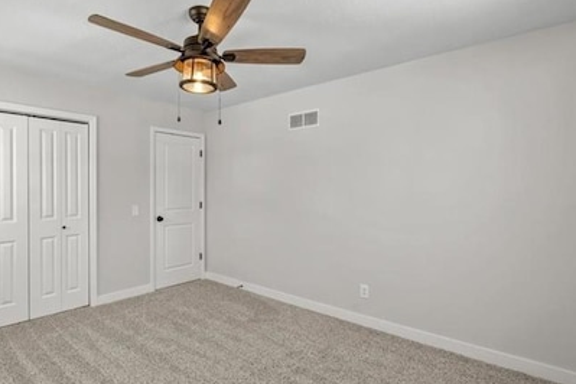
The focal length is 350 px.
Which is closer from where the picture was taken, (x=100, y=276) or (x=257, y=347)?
(x=257, y=347)

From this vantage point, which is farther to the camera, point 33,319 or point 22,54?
point 33,319

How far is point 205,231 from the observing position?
499 cm

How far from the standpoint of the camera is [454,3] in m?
2.36

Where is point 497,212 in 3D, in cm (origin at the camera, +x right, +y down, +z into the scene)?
(155, 15, 302)

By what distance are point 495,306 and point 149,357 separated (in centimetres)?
271

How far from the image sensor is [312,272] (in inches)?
158

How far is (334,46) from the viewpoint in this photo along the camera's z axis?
2921 millimetres

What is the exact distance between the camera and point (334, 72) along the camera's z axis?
359 cm

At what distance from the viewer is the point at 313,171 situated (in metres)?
3.99

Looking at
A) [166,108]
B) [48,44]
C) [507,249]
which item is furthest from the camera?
[166,108]

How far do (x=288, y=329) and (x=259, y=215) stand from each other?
1518mm

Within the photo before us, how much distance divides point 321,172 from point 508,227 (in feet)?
5.50

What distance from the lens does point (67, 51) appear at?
8.57ft

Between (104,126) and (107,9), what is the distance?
1.99 metres

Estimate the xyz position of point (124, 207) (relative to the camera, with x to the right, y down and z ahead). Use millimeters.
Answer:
(-2001, 184, 3958)

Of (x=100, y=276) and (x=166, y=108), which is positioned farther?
(x=166, y=108)

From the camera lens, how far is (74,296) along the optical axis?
3463 millimetres

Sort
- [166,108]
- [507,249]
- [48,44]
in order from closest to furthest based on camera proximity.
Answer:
1. [48,44]
2. [507,249]
3. [166,108]

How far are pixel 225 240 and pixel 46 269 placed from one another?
2240 millimetres

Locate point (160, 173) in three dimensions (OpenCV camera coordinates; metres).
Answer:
(-1.71, -0.24, 4.39)

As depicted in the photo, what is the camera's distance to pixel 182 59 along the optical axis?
2.01m

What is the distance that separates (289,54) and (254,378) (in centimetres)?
220
